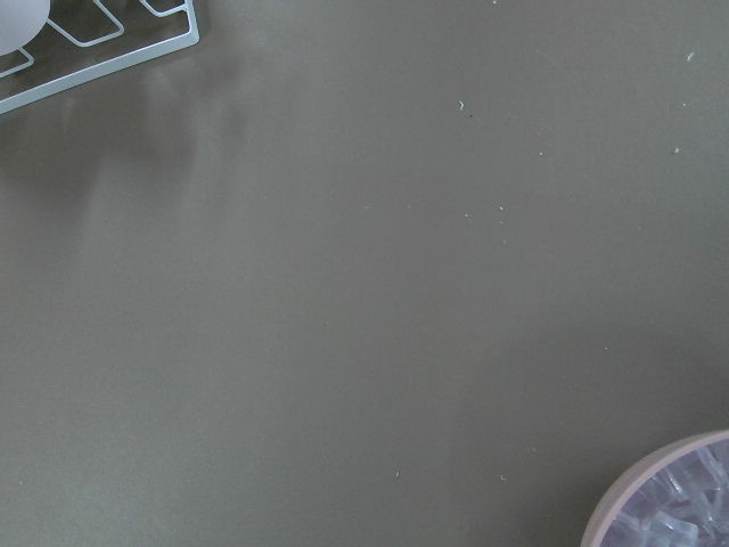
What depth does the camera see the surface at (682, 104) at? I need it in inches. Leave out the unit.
14.8
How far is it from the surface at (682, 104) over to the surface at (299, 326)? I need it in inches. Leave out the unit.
12.6
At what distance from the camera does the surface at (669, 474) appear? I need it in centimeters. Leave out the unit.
27.2
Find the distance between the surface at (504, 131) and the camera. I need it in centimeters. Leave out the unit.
39.2
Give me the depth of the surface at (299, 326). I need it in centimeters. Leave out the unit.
39.6
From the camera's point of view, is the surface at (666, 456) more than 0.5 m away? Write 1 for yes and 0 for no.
0
